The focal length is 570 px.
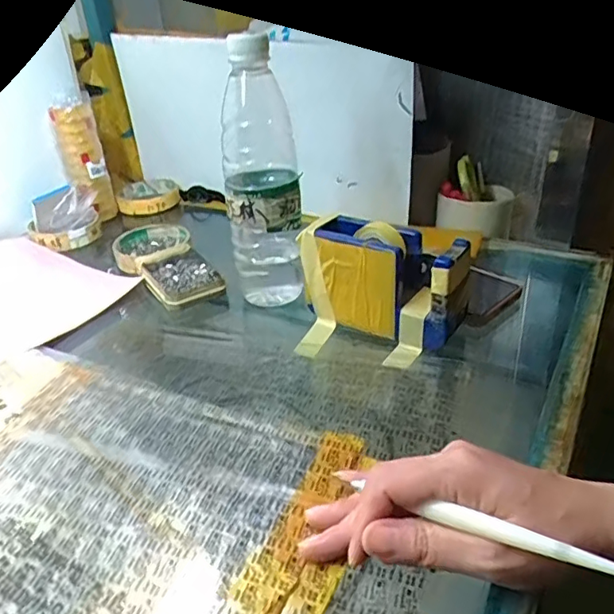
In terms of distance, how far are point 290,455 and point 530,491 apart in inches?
5.93

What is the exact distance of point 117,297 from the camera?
57.3 cm

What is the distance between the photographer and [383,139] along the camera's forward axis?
64.0cm

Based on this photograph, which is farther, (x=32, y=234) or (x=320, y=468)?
(x=32, y=234)

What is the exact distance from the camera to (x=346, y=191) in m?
0.72

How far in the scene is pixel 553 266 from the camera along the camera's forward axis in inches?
23.46

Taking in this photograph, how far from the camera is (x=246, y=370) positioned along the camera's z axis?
443mm

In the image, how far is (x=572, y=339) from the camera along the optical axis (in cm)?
44.2

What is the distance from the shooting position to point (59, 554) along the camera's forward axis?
30.4cm

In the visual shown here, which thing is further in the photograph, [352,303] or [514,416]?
[514,416]

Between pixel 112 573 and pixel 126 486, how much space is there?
0.191 feet

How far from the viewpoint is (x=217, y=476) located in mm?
344

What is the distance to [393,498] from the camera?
0.887ft

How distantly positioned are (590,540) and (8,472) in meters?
0.34

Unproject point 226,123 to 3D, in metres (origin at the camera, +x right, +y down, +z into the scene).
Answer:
(-0.067, -0.152, 0.468)

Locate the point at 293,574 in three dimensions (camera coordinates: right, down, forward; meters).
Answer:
(-0.007, 0.136, 0.288)

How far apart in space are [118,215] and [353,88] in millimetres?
374

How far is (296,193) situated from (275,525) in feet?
0.95

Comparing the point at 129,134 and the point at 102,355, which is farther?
the point at 129,134

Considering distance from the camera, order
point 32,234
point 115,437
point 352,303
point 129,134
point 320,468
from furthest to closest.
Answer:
point 129,134 > point 32,234 > point 352,303 > point 115,437 > point 320,468

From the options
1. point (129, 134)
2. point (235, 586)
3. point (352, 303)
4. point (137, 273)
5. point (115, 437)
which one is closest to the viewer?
point (235, 586)

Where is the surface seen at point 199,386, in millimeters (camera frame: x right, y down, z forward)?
(-81, 60, 428)

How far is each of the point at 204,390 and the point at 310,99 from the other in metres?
0.46
